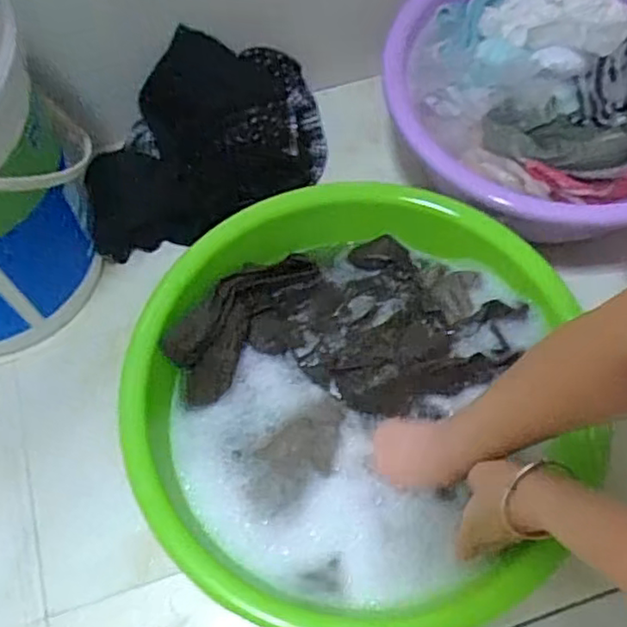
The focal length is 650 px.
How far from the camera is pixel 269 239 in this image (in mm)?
696

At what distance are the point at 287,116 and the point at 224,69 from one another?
0.333ft

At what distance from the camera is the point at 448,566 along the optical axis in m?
0.568

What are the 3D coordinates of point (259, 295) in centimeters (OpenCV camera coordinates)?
(-5.7, -1.9, 69.4)

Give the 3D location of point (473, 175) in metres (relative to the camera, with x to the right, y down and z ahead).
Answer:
(0.178, -0.154, 0.724)

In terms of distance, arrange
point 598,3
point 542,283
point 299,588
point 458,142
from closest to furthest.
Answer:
point 299,588
point 542,283
point 458,142
point 598,3

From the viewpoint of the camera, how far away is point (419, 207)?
694 mm

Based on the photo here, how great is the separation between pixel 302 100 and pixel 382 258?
0.906ft

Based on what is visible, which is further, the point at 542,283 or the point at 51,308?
the point at 51,308

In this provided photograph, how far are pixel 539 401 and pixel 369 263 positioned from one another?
0.300m

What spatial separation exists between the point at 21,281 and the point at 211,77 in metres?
0.325

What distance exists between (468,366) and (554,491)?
0.203 metres

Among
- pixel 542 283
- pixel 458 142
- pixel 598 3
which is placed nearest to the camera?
pixel 542 283

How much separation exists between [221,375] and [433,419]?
0.217 m

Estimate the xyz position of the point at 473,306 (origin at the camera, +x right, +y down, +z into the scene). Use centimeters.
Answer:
(16.6, -0.8, 67.6)

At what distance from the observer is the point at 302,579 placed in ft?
1.895

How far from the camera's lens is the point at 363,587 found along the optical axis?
1.869 feet

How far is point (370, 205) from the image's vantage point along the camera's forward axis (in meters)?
0.702

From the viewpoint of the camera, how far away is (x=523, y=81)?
2.626 ft

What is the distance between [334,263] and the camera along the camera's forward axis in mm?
727

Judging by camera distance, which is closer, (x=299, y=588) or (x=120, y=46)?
(x=299, y=588)

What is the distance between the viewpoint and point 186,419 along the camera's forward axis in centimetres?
65.1

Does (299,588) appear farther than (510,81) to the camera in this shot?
No
